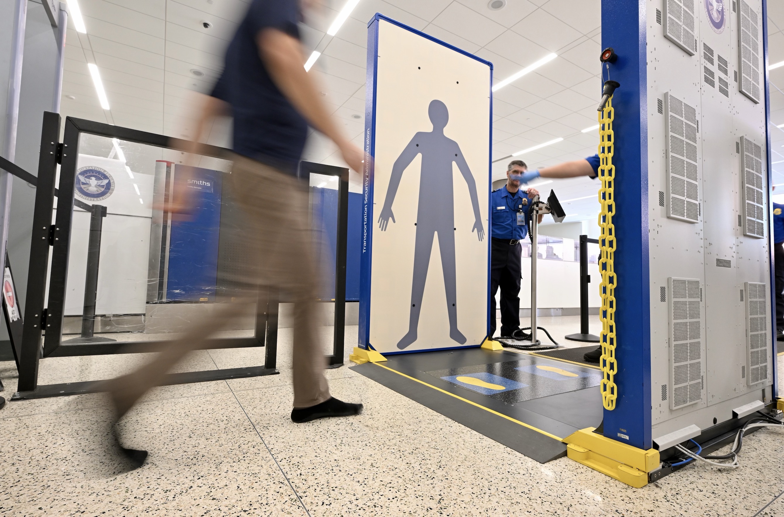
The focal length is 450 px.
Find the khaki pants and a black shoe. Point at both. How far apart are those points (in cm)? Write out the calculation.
Khaki pants: pixel (256, 270), depth: about 146.3 cm
Black shoe: pixel (325, 410), depth: about 176.4 cm
Gap across the image: about 59.0 cm
Depth gap = 176.4 - 146.3 = 30.1 cm
Straight-line distance = sqrt(gap across the image^2 + depth gap^2) = sqrt(59.0^2 + 30.1^2) = 66.2 cm
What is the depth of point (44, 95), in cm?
278.8
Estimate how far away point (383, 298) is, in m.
3.100
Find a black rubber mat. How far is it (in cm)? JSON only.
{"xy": [499, 395], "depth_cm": 214.3}
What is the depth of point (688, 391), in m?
1.531
